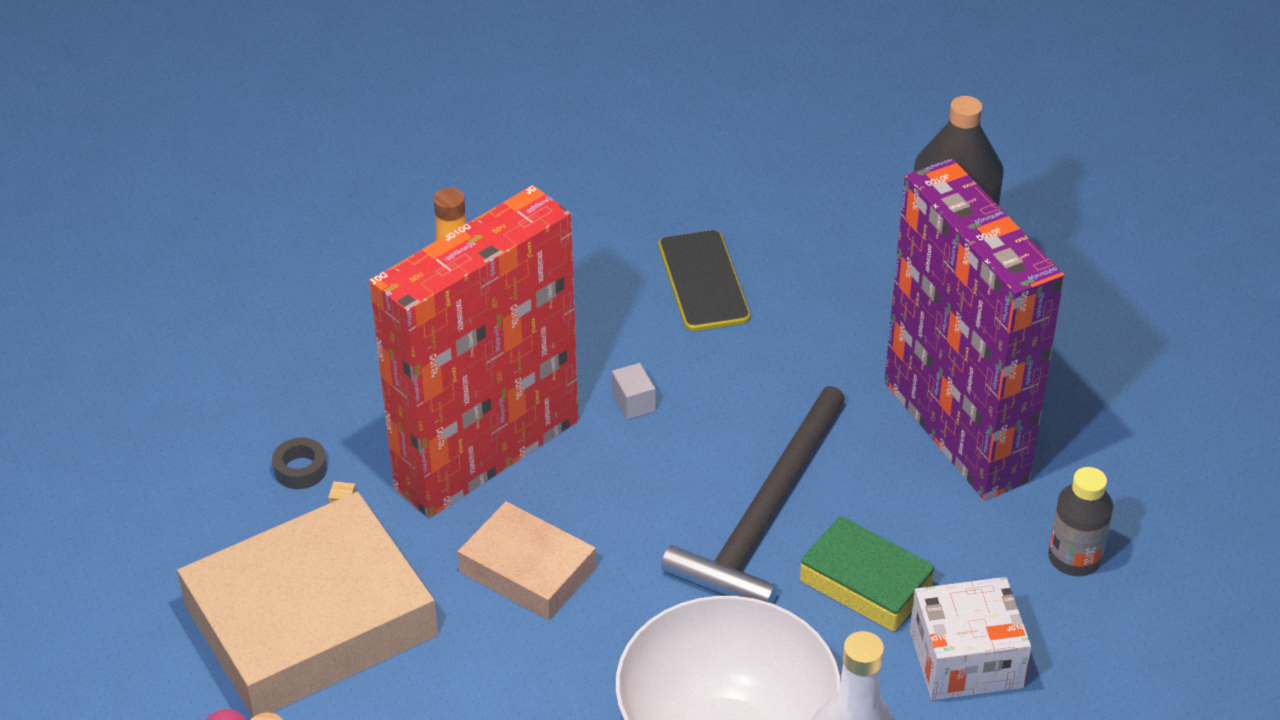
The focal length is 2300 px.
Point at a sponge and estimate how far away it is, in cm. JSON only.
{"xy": [865, 572], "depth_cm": 216.6}
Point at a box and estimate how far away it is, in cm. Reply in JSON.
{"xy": [307, 604], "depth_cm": 211.5}
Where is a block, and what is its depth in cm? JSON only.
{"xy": [633, 391], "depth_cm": 233.3}
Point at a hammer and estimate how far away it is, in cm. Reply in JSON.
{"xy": [757, 514], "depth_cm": 222.8}
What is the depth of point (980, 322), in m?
2.15
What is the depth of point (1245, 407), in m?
2.36
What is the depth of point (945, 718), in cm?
208.5
